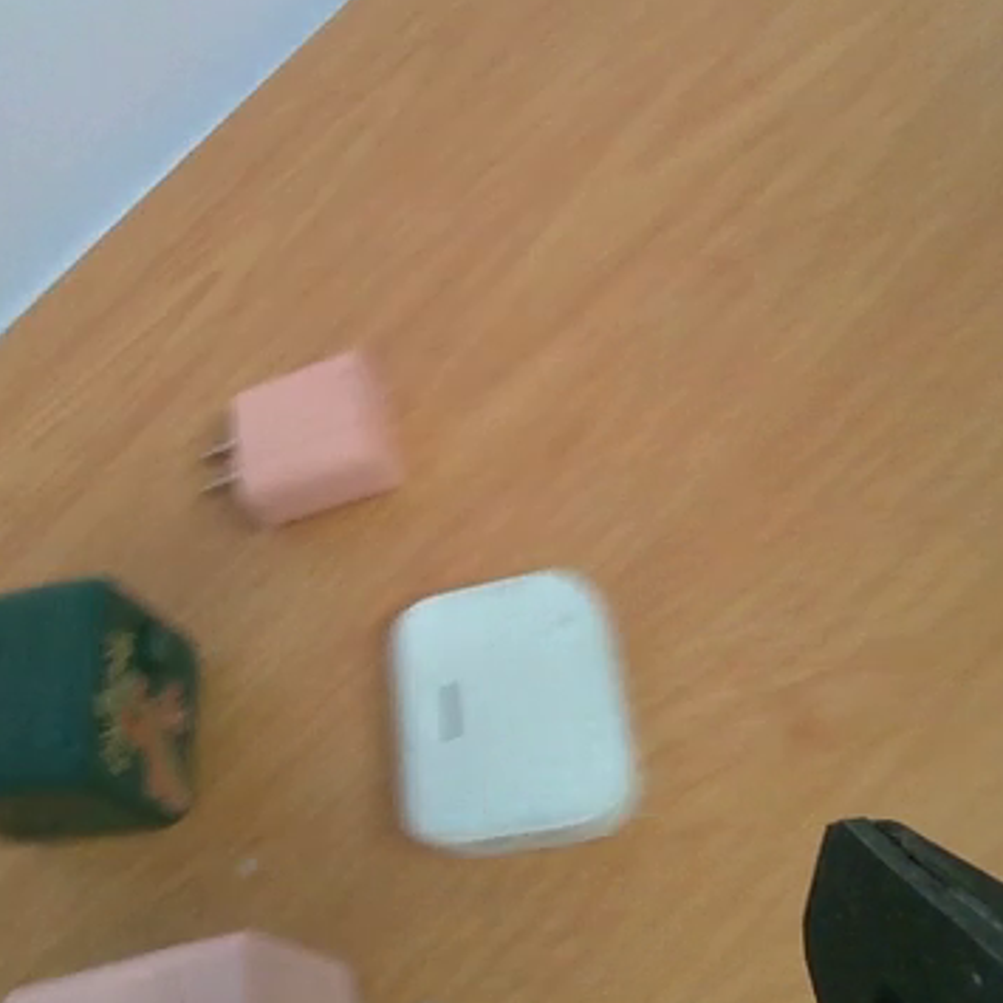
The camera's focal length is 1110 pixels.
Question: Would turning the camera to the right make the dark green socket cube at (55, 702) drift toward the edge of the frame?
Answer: Yes

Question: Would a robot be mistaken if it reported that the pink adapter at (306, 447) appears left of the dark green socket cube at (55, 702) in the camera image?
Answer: Yes

